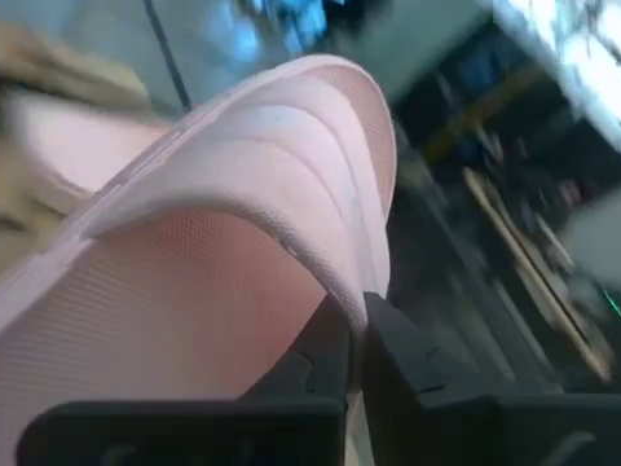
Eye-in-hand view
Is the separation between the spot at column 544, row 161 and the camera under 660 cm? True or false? True
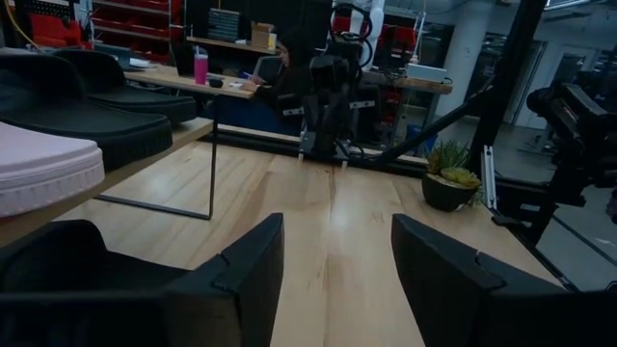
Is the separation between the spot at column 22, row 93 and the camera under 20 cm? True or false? False
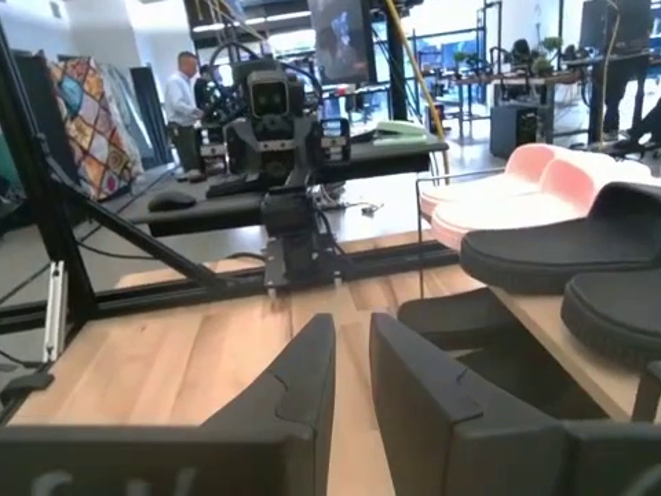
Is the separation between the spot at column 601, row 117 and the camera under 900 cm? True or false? True
